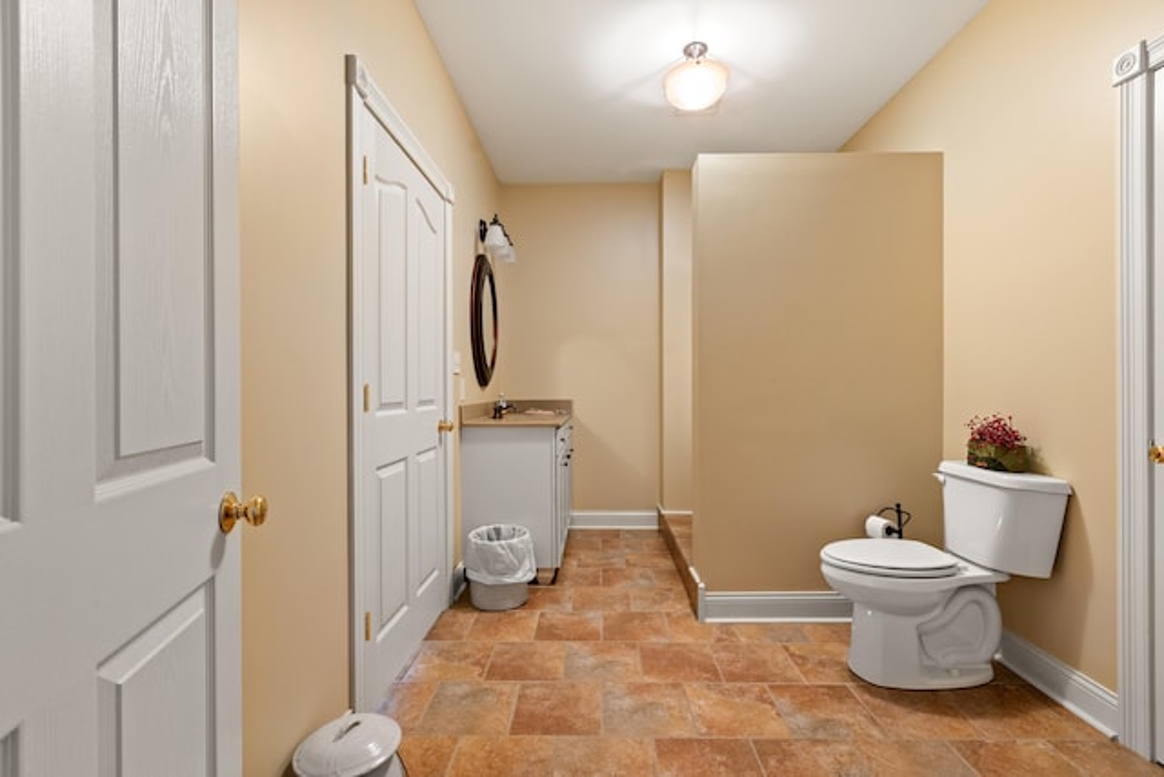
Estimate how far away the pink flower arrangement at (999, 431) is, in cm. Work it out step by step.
Opposite edges: (966, 427), (1026, 437)
True span ≈ 21.8 cm
Apparent span = √((1026 - 966)² + (437 - 427)²) = 61 px
Focal length ≈ 630 px
Distance from the camera = focal length × true span / apparent span = 630 × 21.8 / 61 = 225.1 cm
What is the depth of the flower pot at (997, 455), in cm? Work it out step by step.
Opposite edges: (966, 455), (1029, 459)
True span ≈ 22.5 cm
Apparent span = √((1029 - 966)² + (459 - 455)²) = 63 px
Distance from the camera = focal length × true span / apparent span = 630 × 22.5 / 63 = 225.0 cm
